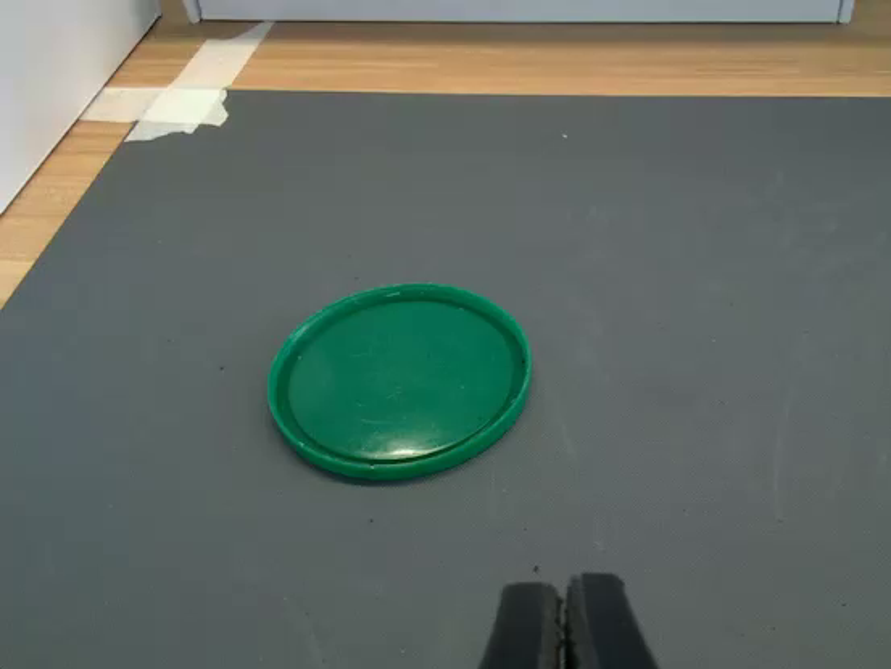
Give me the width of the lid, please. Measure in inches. 3.4 inches wide.
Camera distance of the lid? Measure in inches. Looks like 12.9 inches.
